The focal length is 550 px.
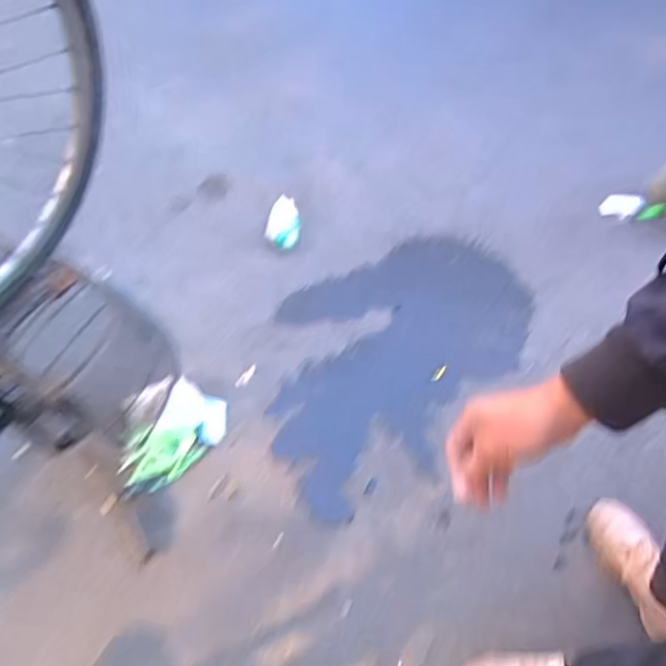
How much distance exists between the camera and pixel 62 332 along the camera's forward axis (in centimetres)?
86.2

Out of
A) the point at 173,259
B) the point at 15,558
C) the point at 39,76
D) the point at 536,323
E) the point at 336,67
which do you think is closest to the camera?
the point at 39,76

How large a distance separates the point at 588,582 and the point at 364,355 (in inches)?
25.66

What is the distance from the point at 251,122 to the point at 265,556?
1327mm

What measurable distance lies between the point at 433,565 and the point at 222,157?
1382 millimetres

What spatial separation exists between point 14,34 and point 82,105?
0.105 metres

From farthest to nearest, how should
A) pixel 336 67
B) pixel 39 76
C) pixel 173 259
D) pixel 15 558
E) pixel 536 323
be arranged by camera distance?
1. pixel 336 67
2. pixel 173 259
3. pixel 536 323
4. pixel 15 558
5. pixel 39 76

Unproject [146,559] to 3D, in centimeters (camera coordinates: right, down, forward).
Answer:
(-36.0, 43.7, 106.0)

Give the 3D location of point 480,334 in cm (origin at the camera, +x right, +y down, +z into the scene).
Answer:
(36.8, 0.3, 136.0)

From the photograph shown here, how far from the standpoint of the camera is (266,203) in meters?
1.901

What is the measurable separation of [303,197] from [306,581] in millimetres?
1273

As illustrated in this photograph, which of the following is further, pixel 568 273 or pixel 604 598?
pixel 568 273

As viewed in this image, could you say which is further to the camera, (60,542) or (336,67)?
(336,67)

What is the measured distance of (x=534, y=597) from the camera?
1.069 metres

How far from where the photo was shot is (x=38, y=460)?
3.630 ft

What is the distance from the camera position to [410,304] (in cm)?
139.9

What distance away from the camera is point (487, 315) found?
4.587ft

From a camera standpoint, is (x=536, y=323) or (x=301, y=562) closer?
(x=301, y=562)

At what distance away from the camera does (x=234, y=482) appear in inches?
44.78

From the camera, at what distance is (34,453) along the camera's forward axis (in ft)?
3.638

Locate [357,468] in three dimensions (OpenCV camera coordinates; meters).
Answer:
(0.054, 0.295, 1.191)

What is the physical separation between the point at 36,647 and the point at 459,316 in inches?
43.93

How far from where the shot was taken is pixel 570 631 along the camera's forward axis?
1023 millimetres
